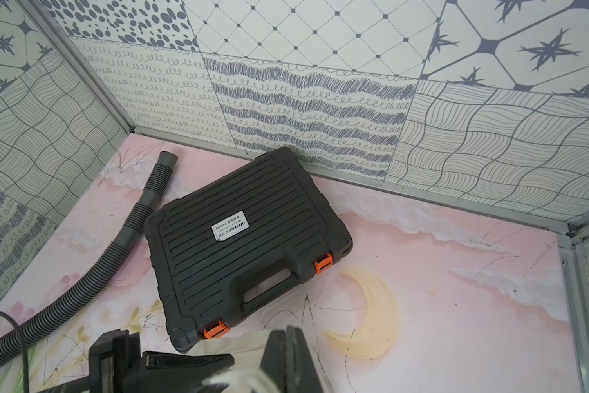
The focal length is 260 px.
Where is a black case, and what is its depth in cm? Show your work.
Location: (206, 272)
Endpoints: (158, 287), (324, 197)
Size in the image = √((324 − 158)² + (287 − 197)²) = 189 px
Real size ≈ 35.9 cm
Distance = focal length × real size / size in the image = 260 × 35.9 / 189 = 49.4 cm
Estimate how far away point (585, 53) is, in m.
0.325
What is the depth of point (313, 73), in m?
0.480
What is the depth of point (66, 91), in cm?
68.8
